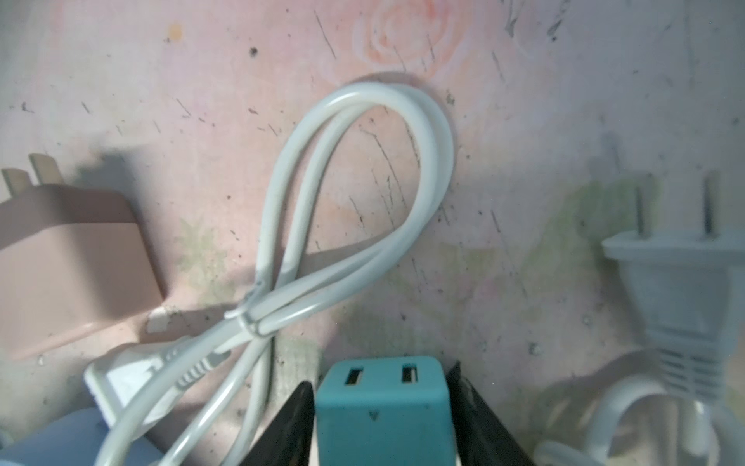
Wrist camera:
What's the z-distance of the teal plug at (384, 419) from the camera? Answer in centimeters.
about 7.2 cm

